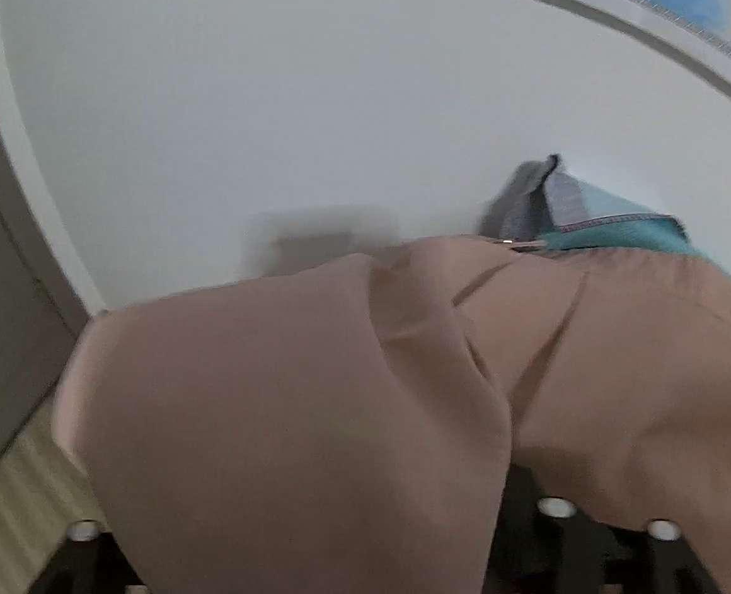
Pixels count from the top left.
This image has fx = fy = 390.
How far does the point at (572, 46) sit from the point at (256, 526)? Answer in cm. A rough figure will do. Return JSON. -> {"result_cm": 23}
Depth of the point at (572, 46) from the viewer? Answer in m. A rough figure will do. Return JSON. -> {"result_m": 0.15}
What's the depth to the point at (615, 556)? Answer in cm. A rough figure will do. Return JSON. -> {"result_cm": 6}
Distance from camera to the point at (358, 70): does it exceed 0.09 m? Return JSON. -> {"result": true}
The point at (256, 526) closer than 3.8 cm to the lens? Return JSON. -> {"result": false}
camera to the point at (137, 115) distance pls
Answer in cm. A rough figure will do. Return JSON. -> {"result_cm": 34}
